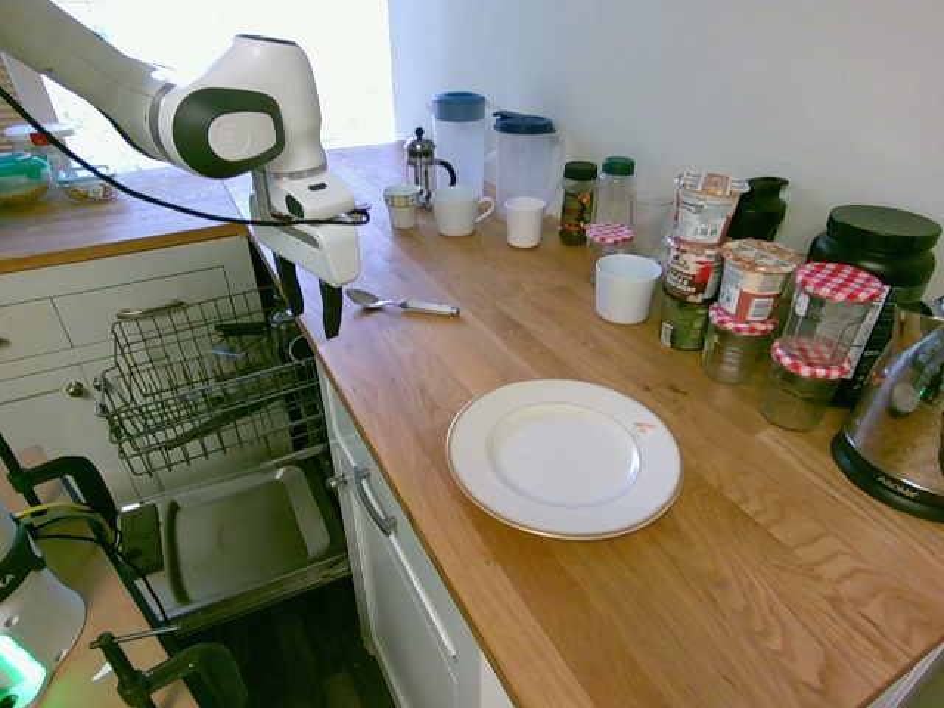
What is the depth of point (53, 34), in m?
0.512
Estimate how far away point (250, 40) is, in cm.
56.9
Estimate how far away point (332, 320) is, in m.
0.740
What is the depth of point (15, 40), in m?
0.483
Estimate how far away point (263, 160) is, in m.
0.585
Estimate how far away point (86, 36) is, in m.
0.535
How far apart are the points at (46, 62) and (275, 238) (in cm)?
27.9
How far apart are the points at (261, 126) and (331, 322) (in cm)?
25.5
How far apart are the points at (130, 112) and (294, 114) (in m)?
0.162
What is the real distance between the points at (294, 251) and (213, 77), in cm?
21.4
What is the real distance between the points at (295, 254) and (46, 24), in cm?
30.8
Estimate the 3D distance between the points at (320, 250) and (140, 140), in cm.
20.8
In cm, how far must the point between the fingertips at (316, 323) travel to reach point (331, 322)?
5.8
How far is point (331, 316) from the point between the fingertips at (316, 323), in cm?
6.4
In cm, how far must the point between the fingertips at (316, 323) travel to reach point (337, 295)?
8.7
